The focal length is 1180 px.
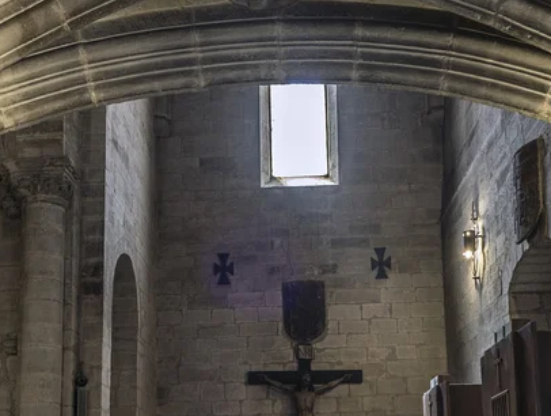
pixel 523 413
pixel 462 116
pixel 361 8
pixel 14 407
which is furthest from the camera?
pixel 462 116

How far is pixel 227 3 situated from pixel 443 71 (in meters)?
1.41

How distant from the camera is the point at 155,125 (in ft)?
50.2

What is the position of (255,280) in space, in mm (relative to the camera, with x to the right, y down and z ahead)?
(-250, 921, 14968)

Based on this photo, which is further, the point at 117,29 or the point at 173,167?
the point at 173,167

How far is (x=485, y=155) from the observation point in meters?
11.7

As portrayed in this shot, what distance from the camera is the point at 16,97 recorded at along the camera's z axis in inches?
280

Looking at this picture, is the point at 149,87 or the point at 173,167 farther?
the point at 173,167

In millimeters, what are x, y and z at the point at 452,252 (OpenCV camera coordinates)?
(2124, 529, 14164)

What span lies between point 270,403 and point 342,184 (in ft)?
9.70

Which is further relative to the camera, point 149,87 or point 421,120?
point 421,120

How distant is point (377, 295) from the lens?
1493cm

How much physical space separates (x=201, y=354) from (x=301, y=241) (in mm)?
1918

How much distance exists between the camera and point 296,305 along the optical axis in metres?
14.8

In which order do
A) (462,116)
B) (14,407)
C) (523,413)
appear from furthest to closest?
(462,116)
(14,407)
(523,413)

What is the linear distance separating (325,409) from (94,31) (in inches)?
327

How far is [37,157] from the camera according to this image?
10816 millimetres

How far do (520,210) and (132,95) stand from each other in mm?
3748

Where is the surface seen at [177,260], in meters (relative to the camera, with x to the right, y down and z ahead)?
(-1.26, 0.67, 15.09)

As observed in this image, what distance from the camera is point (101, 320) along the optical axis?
11007mm

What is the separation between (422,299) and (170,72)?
8.13 metres

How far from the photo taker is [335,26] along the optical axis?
7.40 m

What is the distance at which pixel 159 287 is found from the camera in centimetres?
1501
